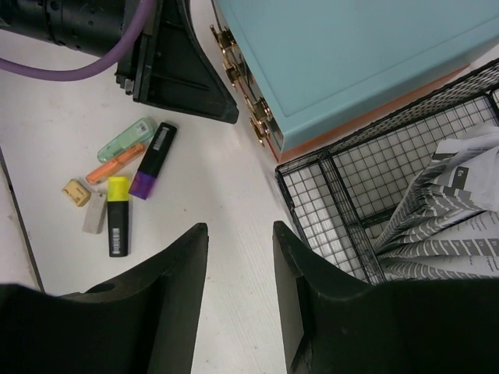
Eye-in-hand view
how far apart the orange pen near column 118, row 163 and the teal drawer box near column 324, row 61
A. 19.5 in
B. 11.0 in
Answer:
B
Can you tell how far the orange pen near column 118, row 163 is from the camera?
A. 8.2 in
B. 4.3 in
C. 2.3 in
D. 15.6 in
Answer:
D
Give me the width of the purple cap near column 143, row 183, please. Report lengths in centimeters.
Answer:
2.7 cm
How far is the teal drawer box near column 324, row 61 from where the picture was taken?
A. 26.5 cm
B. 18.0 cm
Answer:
A
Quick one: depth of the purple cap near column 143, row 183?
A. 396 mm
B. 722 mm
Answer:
A
